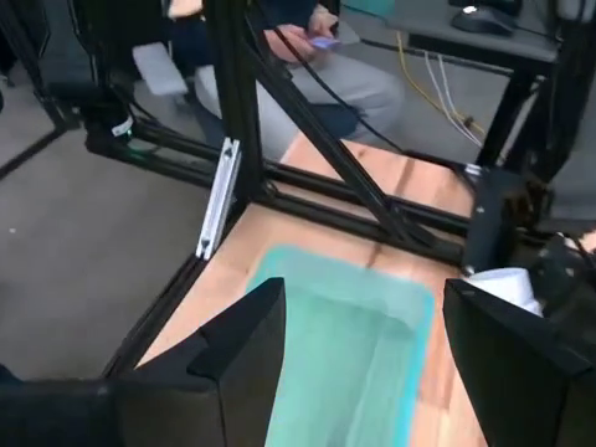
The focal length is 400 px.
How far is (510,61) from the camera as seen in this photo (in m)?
0.798

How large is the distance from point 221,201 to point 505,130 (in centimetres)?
135.6

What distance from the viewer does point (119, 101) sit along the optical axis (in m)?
0.602

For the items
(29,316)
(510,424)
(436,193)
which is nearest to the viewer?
(510,424)

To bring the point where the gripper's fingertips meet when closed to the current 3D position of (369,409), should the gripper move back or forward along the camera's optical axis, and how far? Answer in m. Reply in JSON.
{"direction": "forward", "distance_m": 0.291}

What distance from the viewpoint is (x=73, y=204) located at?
1.705 metres

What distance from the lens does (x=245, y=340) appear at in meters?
0.072

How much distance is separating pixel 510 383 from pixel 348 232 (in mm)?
477

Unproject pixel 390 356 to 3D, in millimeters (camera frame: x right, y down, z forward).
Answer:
(101, 145, 432)

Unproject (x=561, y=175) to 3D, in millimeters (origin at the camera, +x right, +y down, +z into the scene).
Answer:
(253, -46, 365)

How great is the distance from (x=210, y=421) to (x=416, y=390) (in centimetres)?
40.3

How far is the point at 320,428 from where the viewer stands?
0.388 metres

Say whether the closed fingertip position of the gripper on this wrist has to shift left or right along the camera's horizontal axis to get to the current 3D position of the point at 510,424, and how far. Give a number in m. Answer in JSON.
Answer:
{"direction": "right", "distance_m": 0.019}

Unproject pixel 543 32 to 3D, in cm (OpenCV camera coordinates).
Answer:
(50.6, -39.4, 78.8)

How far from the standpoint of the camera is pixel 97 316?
1380mm

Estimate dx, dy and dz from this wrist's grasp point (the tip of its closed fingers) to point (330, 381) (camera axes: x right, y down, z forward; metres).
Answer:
(0.015, 0.146, 0.309)

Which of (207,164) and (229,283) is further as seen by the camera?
(207,164)

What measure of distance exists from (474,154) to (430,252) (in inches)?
63.85

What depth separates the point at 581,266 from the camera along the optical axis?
0.852ft

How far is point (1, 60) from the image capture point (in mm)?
2190

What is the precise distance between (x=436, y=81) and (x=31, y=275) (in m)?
2.222

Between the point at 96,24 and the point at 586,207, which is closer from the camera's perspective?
the point at 586,207

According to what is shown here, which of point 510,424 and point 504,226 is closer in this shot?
point 510,424

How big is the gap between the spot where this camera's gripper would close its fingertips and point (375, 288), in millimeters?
392

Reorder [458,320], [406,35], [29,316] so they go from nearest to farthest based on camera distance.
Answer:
[458,320] → [406,35] → [29,316]

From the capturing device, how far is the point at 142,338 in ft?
1.492

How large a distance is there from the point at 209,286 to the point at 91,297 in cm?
111.3
